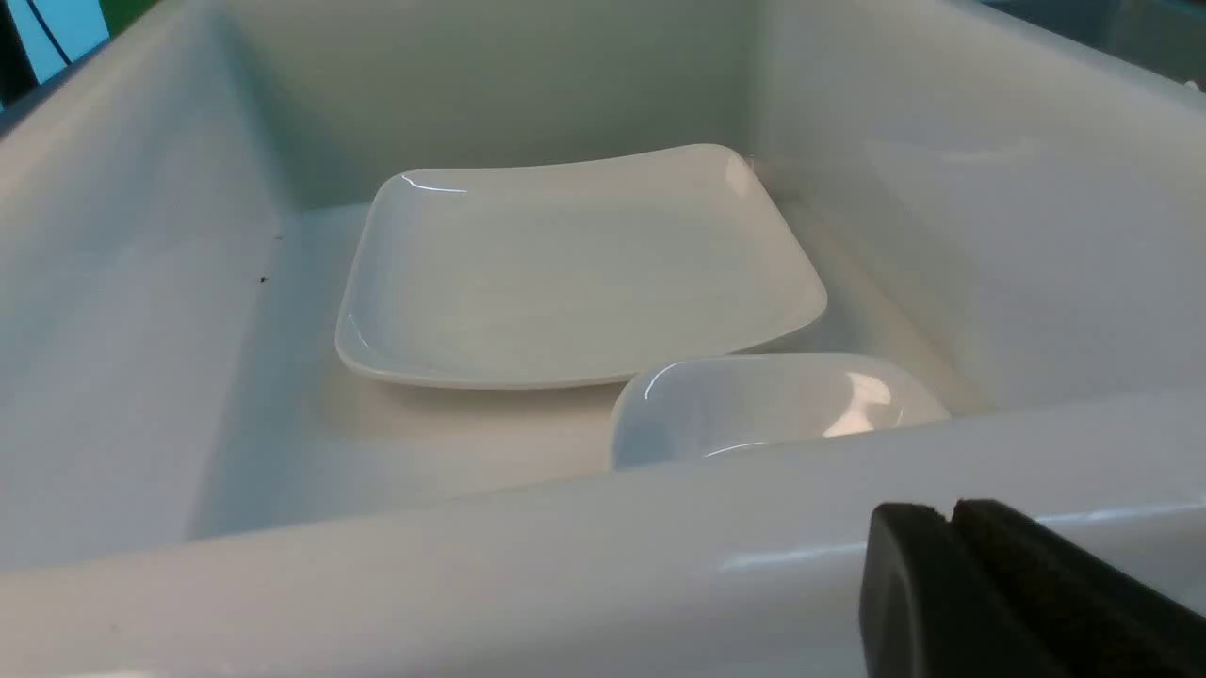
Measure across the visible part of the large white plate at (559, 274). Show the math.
Physical span ≈ 24.9 cm
Edges: (345, 291), (802, 250)
Span in pixels = √((802 − 345)² + (291 − 250)²) = 459 px
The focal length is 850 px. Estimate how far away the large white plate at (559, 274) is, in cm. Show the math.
Distance from the camera = focal length × physical span ÷ span in pixels = 850 × 24.9 ÷ 459 = 46.1 cm
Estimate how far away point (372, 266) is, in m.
0.50
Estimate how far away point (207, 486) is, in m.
0.35
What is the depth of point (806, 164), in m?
0.55
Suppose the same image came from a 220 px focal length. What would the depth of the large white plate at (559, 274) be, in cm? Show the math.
Distance from the camera = focal length × physical span ÷ span in pixels = 220 × 24.9 ÷ 459 = 11.9 cm
